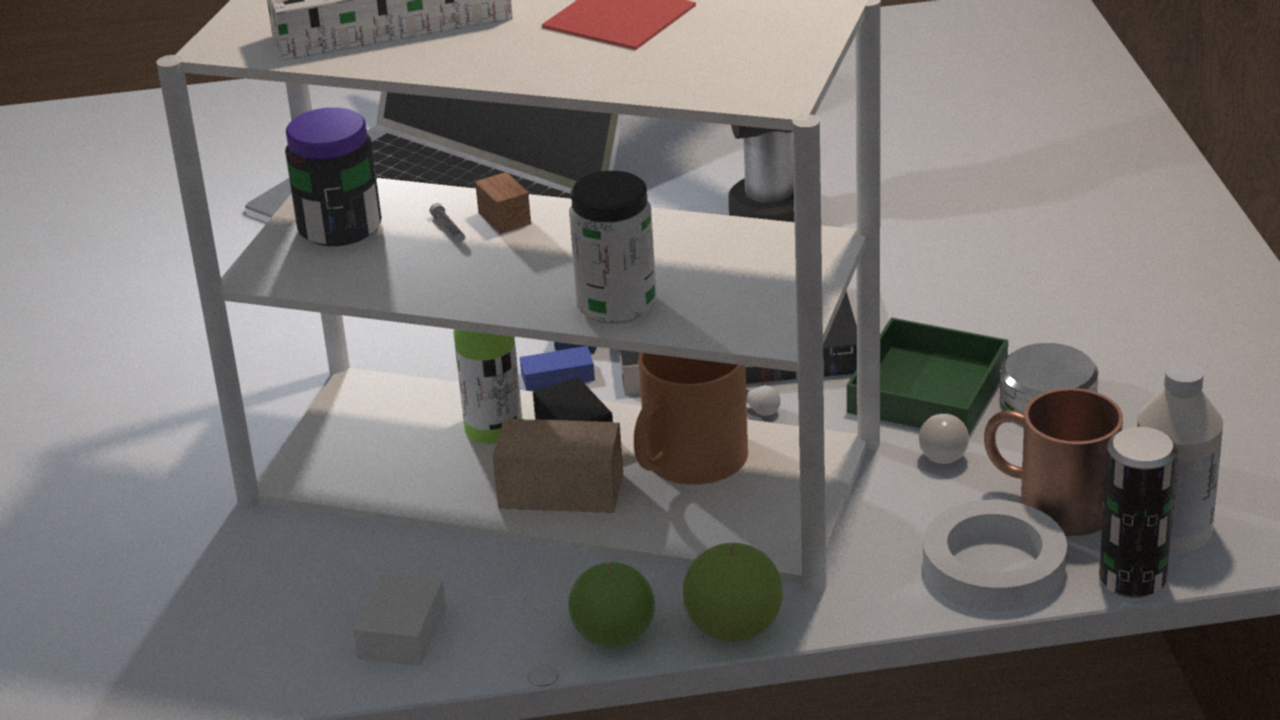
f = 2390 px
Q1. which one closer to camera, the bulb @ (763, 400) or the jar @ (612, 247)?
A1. The jar.

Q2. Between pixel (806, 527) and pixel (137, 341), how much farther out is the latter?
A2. By about 0.40 meters.

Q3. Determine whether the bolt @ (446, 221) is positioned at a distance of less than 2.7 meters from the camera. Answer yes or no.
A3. Yes

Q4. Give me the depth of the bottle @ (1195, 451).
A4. Close to 1.88 meters.

